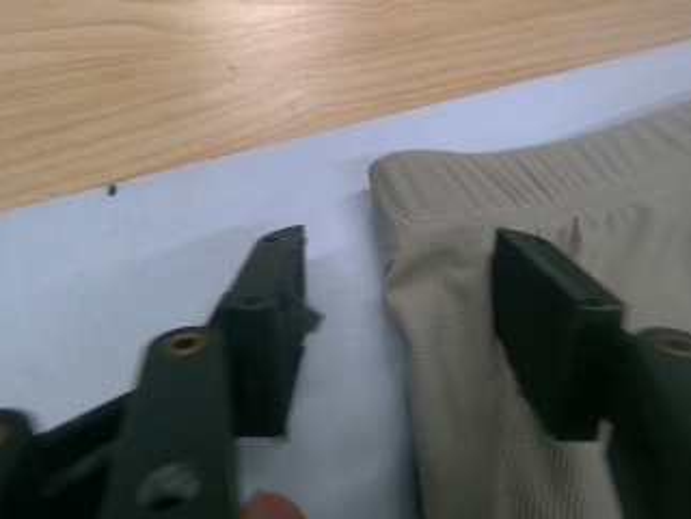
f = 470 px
Operator: Is the spot at pixel (391, 158) located more distant from the camera compared to the spot at pixel (491, 396)? True or false?
Robot: true
Operator: distance from camera to the shorts located at (653, 217)? No need to be exact.
Robot: 11 cm
Operator: How far away does the spot at pixel (219, 187) sit from the point where this was shot? No need to be exact.
Robot: 12 cm
Operator: What is the distance between the camera and the spot at pixel (271, 206)? No need to be exact.
Robot: 12 cm
Operator: Camera-to-spot at pixel (39, 236) range? No need to be exact.
Robot: 11 cm
Operator: For this image, determine the depth of the spot at pixel (68, 299). No need to be exact.
Robot: 10 cm
